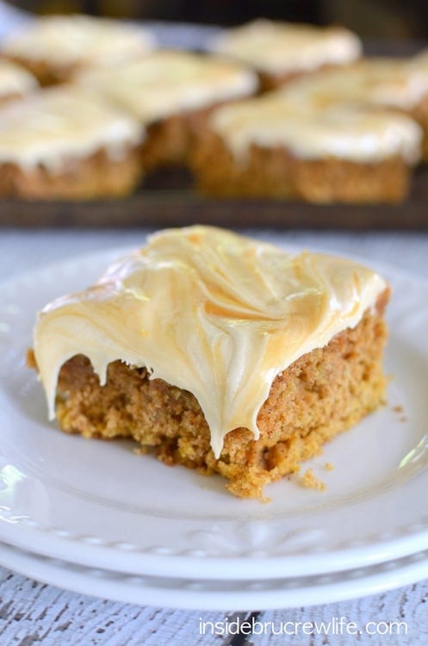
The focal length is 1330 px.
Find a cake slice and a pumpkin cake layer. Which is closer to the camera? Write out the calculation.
Cake slice: pixel (218, 352), depth ≈ 30.5 cm
Pumpkin cake layer: pixel (306, 152), depth ≈ 48.1 cm
Comparison: 30.5 < 48.1
Closer to the camera: cake slice
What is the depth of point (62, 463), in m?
0.312
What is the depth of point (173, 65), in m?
0.600
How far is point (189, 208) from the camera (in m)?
0.462
